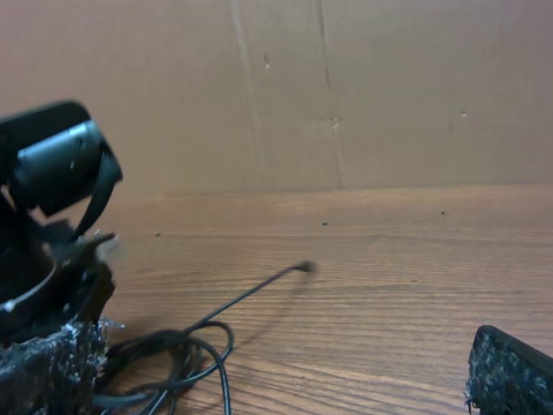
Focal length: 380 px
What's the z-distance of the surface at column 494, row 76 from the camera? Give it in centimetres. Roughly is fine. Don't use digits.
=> forty-nine centimetres
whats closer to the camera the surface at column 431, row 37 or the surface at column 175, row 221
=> the surface at column 431, row 37
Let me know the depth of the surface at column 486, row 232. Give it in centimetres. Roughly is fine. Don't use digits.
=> forty-four centimetres
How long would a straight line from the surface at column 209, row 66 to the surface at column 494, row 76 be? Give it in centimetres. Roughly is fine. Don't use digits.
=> forty-four centimetres
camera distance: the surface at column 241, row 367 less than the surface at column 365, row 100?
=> yes
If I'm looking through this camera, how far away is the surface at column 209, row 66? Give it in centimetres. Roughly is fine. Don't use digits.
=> sixty-four centimetres
